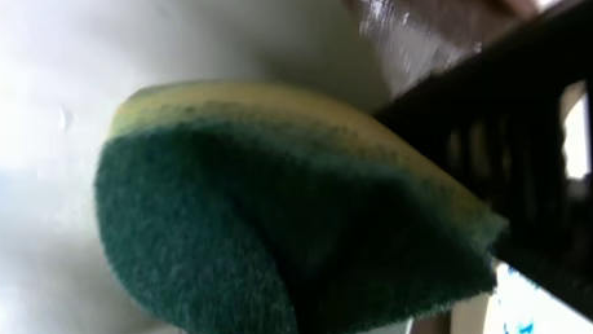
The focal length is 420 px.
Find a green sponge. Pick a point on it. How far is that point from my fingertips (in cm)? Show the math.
Where the fingertips would meet: at (281, 331), depth ≈ 9.5 cm
Green sponge: at (261, 187), depth ≈ 7.5 cm
Ahead = object depth − fingertip depth = 7.5 − 9.5 = -2.0 cm
Right of the fingertips ≈ -0.3 cm
Down from the fingertips ≈ -3.3 cm
Distance = √(ahead² + right² + down²) = √((-2.0)² + (-0.3)² + (-3.3)²) = 3.9 cm
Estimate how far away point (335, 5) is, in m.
0.103
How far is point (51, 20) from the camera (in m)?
0.073
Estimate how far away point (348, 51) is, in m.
0.108
